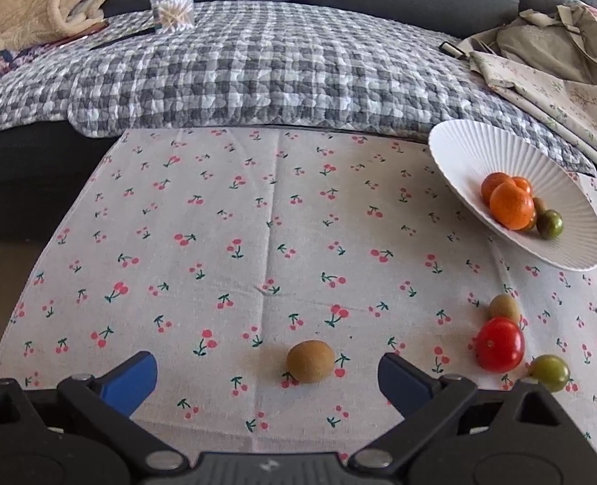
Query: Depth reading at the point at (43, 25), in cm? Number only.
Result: 52.6
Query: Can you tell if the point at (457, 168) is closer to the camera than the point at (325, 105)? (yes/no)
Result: Yes
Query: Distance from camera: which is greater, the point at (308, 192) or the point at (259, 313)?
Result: point at (308, 192)
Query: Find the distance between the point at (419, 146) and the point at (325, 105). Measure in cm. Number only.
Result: 11.4
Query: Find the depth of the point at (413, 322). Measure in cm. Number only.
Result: 23.5
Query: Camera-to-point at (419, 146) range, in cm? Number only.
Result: 38.0
